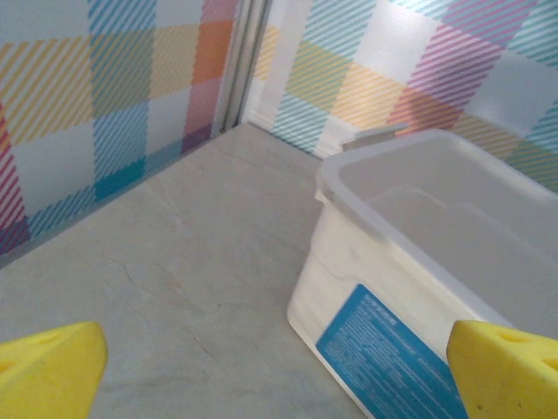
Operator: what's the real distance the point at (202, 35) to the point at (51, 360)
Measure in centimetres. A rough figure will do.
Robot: About 48 cm
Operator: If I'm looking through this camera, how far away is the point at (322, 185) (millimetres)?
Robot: About 227 mm
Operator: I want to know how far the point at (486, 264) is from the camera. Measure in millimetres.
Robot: About 366 mm
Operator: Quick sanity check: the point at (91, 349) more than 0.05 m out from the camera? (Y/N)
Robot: Y
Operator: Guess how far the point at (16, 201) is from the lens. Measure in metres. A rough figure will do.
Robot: About 0.33 m
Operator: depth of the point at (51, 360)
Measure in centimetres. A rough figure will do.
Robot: About 7 cm
